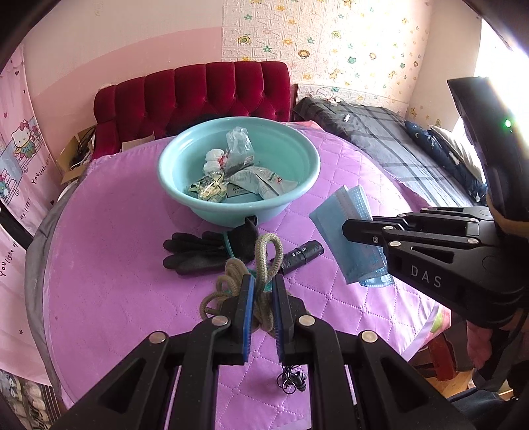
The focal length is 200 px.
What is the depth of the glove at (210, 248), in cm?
29.3
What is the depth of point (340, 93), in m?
1.313
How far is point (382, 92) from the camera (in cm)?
138.1
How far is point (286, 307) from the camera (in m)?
0.089
